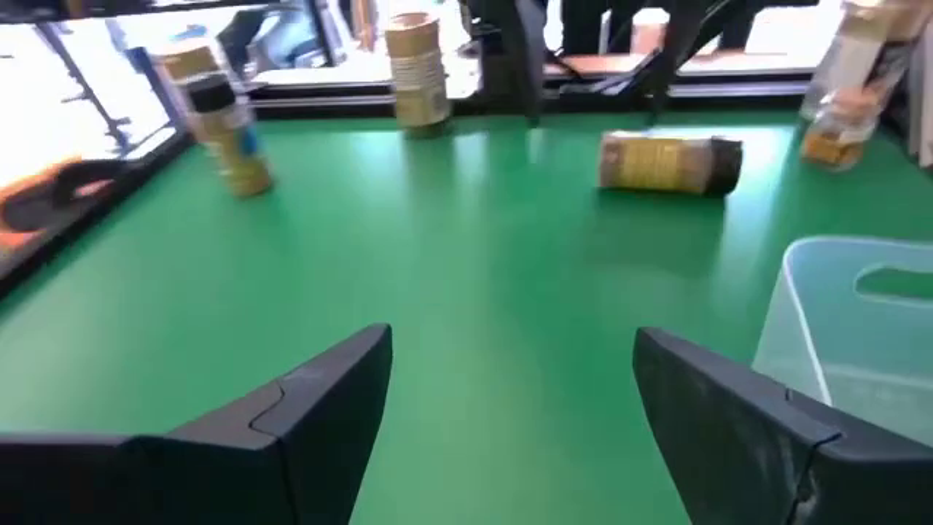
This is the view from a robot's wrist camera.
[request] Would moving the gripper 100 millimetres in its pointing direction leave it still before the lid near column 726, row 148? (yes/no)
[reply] yes
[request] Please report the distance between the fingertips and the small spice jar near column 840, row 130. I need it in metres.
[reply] Right now, the small spice jar near column 840, row 130 is 0.40 metres from the gripper tips.
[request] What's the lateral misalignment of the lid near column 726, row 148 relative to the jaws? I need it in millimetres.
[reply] Lining my fingers up with the lid near column 726, row 148 takes a sideways move of 178 millimetres right.
